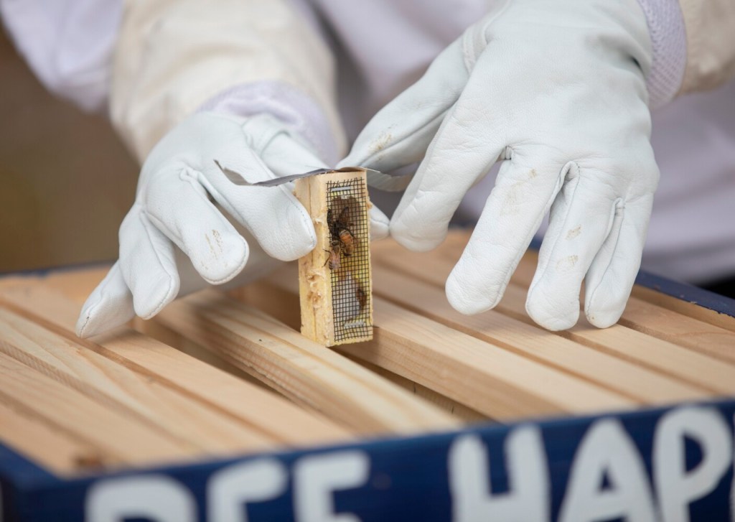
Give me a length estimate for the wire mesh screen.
Roughly 7.1 cm.
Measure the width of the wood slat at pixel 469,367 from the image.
I'd estimate 2.7 cm.
